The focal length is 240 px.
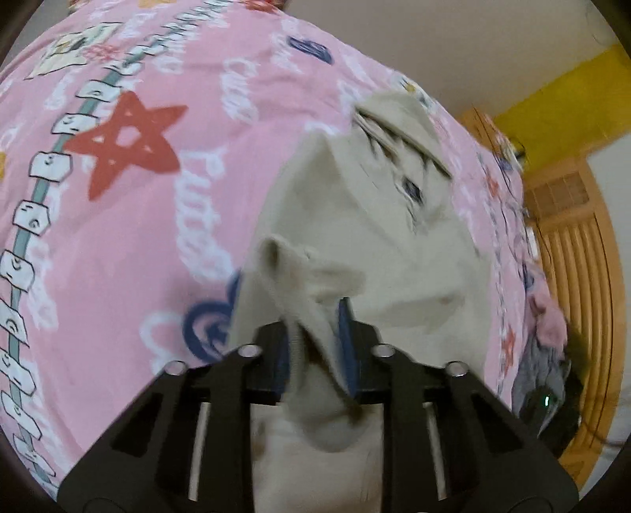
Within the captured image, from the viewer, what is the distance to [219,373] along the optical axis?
0.064 metres

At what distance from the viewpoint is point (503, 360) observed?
0.467 metres

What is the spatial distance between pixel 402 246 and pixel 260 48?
0.438 m

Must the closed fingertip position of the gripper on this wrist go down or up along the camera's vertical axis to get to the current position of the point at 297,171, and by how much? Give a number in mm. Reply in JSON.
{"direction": "up", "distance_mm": 116}

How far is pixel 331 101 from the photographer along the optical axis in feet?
1.246

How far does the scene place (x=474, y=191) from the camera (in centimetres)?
58.0

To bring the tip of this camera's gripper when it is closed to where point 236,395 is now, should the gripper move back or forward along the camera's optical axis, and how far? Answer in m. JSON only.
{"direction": "back", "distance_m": 0.074}

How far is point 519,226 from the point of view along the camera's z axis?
74.3cm

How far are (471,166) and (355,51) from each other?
485 millimetres

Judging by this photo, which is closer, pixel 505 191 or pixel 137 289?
pixel 137 289

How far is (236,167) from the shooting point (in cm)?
26.5

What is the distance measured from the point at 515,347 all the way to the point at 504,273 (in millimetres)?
245

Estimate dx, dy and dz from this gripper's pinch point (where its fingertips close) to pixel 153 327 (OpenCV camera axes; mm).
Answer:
(-151, 39, 50)

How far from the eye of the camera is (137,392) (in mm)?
153

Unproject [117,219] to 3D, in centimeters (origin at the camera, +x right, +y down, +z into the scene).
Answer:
(-20.0, -2.9, 18.4)

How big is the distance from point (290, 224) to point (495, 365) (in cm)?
61.4

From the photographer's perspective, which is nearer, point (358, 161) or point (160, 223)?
point (160, 223)

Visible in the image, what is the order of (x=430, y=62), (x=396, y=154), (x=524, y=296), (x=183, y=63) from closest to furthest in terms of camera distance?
1. (x=183, y=63)
2. (x=396, y=154)
3. (x=524, y=296)
4. (x=430, y=62)

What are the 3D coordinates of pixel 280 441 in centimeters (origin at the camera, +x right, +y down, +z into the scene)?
(-3.7, 20.0, 19.3)

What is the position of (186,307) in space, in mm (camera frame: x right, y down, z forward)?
(-122, 56, 202)

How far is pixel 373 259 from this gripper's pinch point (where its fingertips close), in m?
0.181

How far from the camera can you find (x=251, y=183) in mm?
269

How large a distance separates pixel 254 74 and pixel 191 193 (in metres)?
0.240

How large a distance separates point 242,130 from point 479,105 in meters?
1.619

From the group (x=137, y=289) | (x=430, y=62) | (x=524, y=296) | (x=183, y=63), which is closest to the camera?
(x=137, y=289)

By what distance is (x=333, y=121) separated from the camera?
0.365 m
